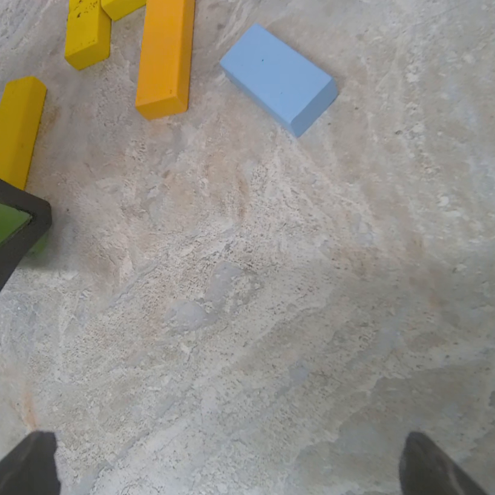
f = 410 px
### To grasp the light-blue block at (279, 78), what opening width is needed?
3.0 centimeters.

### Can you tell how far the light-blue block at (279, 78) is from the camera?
20.3 centimeters.

